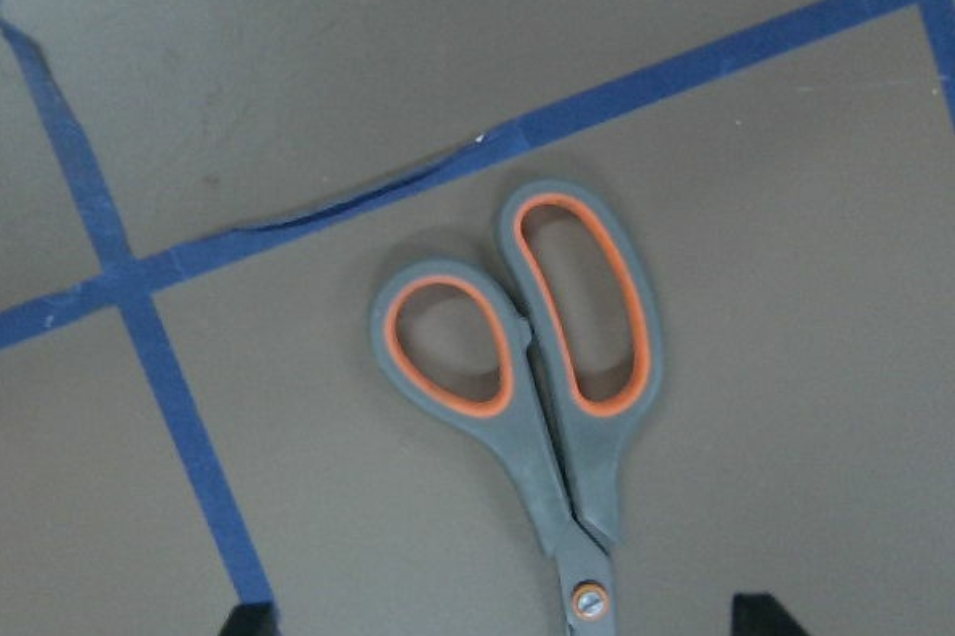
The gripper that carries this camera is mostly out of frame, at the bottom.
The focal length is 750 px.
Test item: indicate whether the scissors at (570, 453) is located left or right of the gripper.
right
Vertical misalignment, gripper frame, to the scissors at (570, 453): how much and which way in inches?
0.9in up
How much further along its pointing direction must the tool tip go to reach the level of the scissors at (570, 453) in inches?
2.1in
